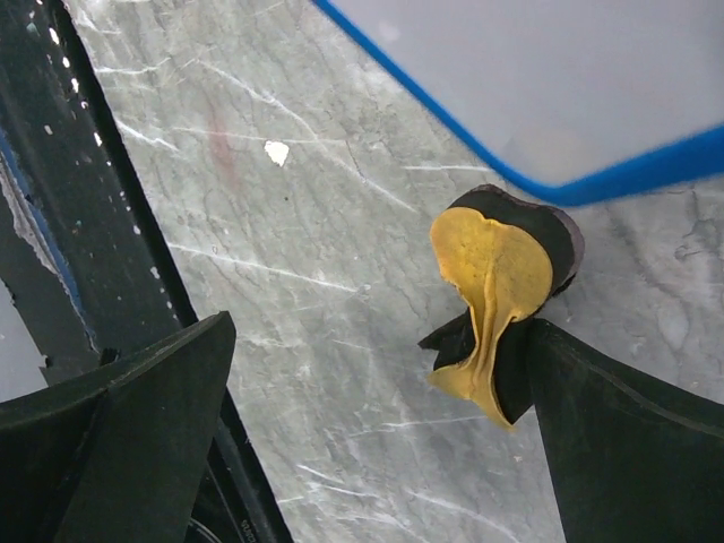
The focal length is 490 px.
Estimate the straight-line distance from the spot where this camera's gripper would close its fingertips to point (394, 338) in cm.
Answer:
3.9

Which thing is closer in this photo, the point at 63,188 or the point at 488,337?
the point at 488,337

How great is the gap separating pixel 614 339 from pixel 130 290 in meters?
0.211

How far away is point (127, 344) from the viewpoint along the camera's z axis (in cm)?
25.5

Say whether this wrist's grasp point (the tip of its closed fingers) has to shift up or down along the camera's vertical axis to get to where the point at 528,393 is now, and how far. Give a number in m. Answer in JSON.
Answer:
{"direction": "down", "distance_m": 0.019}

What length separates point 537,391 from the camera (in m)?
0.135

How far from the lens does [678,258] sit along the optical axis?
13.4 centimetres

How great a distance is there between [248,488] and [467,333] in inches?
6.74

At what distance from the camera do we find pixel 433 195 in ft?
0.526

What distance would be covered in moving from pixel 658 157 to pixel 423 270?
0.080 m

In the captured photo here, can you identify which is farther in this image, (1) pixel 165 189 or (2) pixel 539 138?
(1) pixel 165 189

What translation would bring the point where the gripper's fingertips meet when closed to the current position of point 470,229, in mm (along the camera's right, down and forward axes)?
(22, -28, -30)

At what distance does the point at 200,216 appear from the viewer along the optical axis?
0.682 ft

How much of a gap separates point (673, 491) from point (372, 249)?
124 millimetres

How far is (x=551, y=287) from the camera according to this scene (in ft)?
0.381

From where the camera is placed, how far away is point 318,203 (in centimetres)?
18.1

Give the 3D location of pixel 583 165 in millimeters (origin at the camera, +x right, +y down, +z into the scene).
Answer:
(64, -31, 137)

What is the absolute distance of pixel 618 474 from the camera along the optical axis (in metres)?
0.085

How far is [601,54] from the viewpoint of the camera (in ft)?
0.414

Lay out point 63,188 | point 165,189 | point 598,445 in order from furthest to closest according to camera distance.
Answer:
point 63,188 → point 165,189 → point 598,445

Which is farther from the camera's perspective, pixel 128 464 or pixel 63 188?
pixel 63 188

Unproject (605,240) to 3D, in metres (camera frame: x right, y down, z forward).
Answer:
(0.073, -0.009, 0.142)

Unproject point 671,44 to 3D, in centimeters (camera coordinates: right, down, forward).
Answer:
(7.9, -5.8, 11.8)

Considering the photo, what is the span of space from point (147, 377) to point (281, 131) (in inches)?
4.09

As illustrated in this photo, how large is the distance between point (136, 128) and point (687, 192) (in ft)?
0.659

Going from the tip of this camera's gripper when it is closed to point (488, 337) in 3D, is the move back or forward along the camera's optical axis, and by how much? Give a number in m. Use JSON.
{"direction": "back", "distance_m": 0.021}

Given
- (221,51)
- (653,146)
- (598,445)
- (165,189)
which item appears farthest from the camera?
(165,189)
